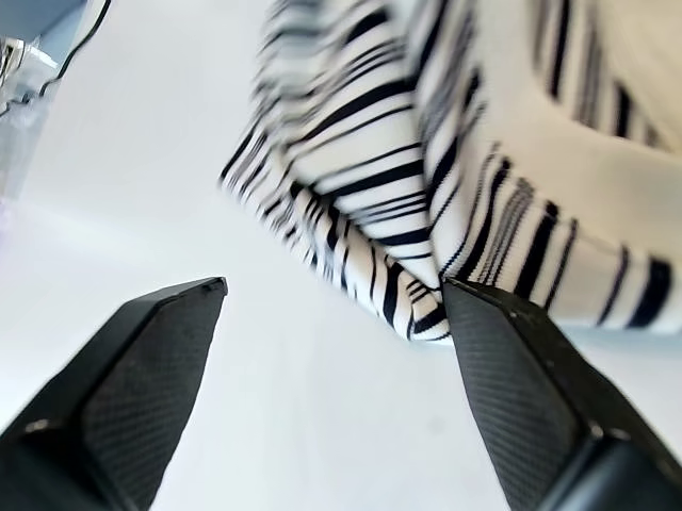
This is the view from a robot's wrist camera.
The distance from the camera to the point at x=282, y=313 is 0.148m.
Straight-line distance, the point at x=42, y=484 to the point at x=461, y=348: 0.085m.
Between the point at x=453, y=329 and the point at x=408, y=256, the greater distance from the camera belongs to the point at x=408, y=256.
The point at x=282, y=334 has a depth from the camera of 0.148m.
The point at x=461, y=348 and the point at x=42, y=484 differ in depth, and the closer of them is the point at x=42, y=484.
